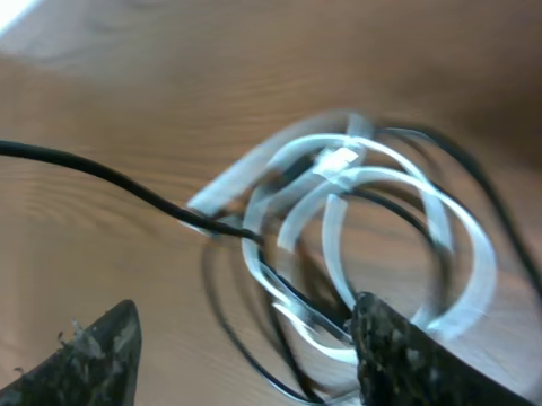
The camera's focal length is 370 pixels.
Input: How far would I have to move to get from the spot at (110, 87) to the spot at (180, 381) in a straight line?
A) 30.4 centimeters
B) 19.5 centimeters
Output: A)
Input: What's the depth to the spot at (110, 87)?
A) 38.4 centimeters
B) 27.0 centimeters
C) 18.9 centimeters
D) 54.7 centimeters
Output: A)
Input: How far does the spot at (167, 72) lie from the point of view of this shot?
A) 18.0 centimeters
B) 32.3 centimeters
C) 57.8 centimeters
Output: B)
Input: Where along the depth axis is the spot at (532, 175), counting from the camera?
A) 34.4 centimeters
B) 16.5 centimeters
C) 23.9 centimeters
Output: B)
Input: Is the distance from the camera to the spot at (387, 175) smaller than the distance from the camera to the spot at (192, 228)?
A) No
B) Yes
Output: B)
